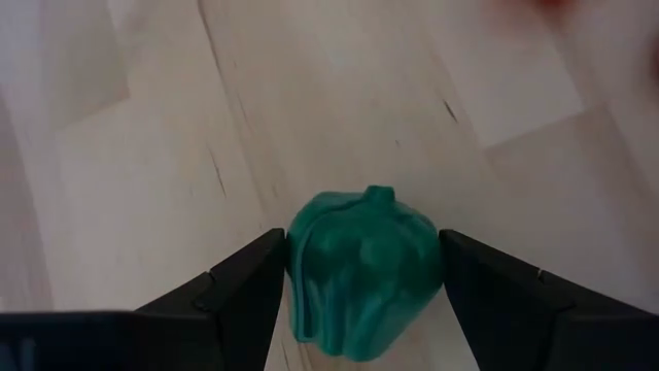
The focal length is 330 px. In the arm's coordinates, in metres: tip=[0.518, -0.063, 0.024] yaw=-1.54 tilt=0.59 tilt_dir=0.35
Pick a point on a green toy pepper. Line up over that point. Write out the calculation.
Green toy pepper: at (362, 270)
Where the gripper would land: (362, 246)
Error right in the picture ≈ 0.001 m
Error up in the picture ≈ -0.007 m
Picture right, in the arm's axes = (cos(yaw), sin(yaw)) = (cos(-1.54), sin(-1.54)) = (0.031, -1.000)
Picture up, in the arm's axes = (-sin(yaw), cos(yaw)) = (1.000, 0.031)
Move = error right · picture right + error up · picture up = 0.001 · (0.031, -1.000) + (-0.007) · (1.000, 0.031) = (-0.007, -0.001) m
New position = tip + move = (0.518, -0.063) + (-0.007, -0.001) = (0.511, -0.064) m
Length of the move = √((-0.007)² + (-0.001)²) = 0.007 m
Lined up before moving (within 0.02 m)? 0.007 < 0.02, so yes
